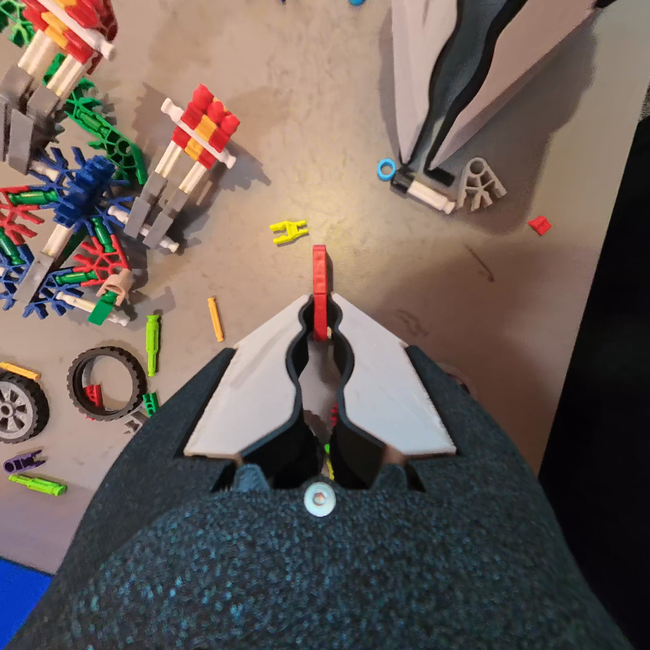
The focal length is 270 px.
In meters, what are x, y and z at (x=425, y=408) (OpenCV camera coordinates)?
(0.027, 0.023, 0.074)

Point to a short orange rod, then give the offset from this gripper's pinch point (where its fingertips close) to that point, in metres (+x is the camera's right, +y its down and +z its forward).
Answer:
(215,318), offset (-0.063, 0.012, 0.006)

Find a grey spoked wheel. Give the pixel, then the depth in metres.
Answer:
(17, 411), 0.175 metres

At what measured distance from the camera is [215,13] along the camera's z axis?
142 millimetres

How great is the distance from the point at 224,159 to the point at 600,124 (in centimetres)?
18.3

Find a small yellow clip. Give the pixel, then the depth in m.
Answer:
(288, 231), 0.146 m

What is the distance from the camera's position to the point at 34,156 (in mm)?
117

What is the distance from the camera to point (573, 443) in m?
0.145

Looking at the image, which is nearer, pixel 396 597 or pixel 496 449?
pixel 396 597

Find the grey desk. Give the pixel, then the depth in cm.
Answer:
(316, 105), 14.3 cm

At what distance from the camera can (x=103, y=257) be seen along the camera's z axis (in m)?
0.142

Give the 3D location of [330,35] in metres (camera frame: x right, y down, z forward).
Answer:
(0.003, -0.147, 0.138)

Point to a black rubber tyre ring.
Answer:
[105,383]

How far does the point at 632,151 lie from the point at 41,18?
269 mm

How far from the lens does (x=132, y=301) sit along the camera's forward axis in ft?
0.539

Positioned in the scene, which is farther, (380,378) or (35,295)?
(35,295)

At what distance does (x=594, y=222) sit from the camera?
137 mm

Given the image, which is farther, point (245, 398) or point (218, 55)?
point (218, 55)

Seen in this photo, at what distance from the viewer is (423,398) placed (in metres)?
0.076

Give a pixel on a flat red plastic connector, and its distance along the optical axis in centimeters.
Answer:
[319,271], 13.0 centimeters

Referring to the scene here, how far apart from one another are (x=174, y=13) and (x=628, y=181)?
25.2 cm

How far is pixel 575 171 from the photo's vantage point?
135 millimetres

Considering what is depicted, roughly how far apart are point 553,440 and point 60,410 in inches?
11.91
